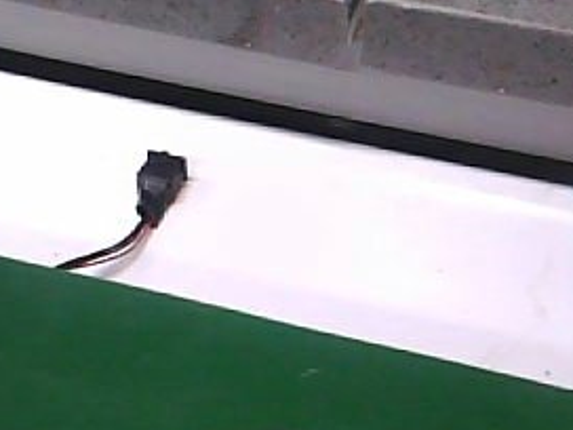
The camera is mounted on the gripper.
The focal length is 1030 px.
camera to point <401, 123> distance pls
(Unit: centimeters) 54.0 centimeters.
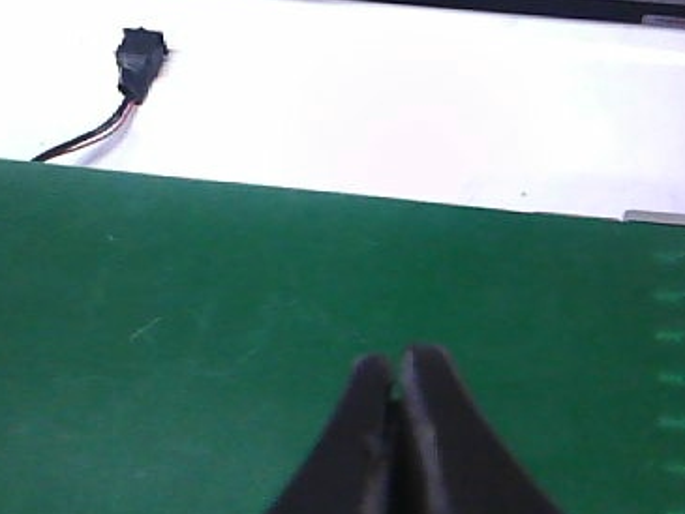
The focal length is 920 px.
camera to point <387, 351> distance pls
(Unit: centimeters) 30.7 centimeters.
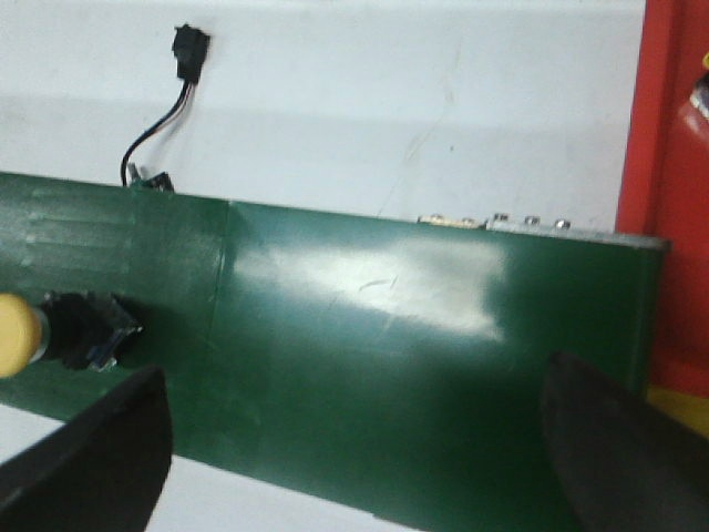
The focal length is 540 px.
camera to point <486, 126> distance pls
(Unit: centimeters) 33.4 centimeters.
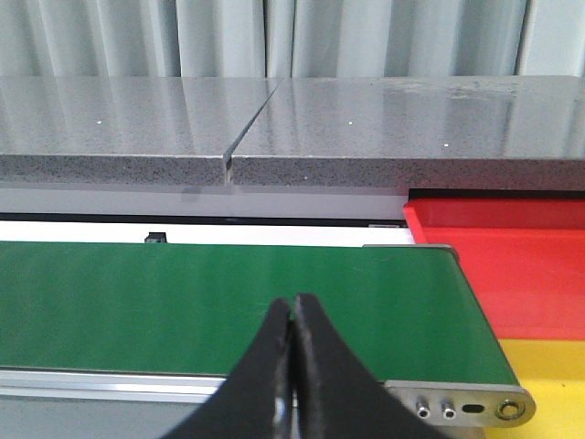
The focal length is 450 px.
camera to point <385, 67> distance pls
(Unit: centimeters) 109.7 centimeters.
